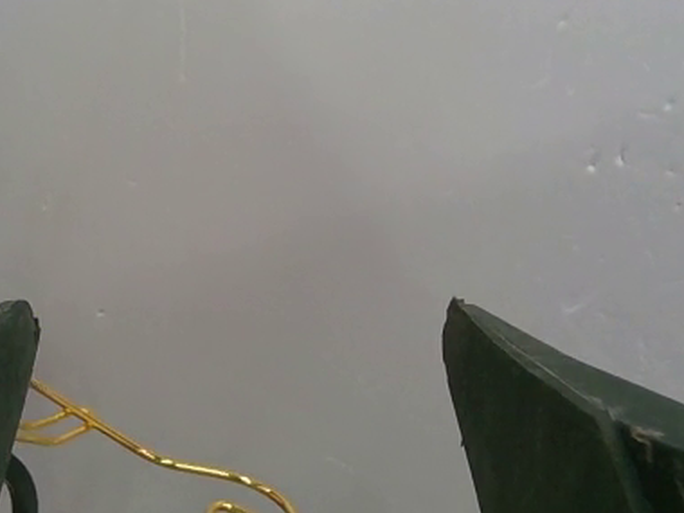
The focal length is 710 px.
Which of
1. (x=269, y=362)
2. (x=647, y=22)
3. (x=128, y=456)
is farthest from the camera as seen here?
(x=128, y=456)

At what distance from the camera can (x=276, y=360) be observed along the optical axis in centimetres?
47.8

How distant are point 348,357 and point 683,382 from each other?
192 mm

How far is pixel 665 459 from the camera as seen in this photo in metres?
0.076

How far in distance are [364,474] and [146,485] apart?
0.166 metres

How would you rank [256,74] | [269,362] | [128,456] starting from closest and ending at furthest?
[256,74], [269,362], [128,456]

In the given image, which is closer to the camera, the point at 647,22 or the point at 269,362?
the point at 647,22

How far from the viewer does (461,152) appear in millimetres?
430

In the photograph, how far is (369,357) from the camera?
1.523ft

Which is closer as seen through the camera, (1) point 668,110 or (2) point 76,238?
(1) point 668,110

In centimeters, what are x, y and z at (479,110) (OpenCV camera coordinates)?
(7.9, -8.5, 42.3)

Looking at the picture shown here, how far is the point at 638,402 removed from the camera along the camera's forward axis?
9.7 centimetres

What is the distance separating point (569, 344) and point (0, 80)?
1.388 ft

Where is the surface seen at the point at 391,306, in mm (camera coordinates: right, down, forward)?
(30, 32, 455)

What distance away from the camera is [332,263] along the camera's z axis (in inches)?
18.04

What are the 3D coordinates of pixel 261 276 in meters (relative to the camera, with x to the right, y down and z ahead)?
(-0.054, 0.013, 0.470)

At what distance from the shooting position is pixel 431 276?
447 mm

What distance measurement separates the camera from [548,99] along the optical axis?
415 mm

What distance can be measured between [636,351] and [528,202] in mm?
105

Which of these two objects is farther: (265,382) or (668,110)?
(265,382)

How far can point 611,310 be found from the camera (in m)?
0.429

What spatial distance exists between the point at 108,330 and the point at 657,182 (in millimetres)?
366

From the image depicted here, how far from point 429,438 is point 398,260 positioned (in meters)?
0.117
